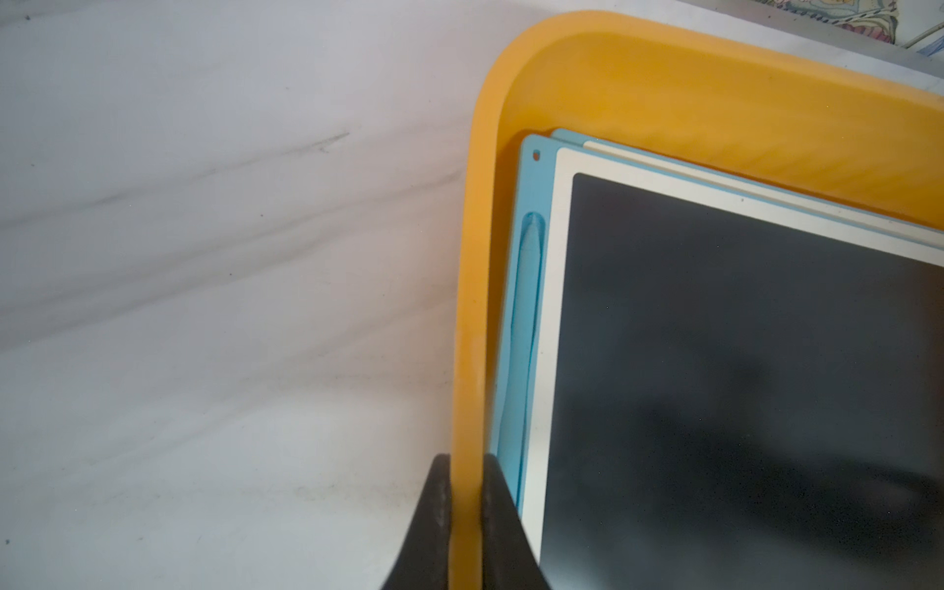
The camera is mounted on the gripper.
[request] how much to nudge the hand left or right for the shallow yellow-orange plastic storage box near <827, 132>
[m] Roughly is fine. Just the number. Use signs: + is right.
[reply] 0.16
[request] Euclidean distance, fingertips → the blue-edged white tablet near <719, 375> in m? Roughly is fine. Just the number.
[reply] 0.11
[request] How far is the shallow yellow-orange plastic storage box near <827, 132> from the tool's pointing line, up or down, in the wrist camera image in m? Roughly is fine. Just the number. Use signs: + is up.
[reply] 0.08
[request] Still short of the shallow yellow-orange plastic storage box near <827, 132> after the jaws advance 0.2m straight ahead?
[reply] no
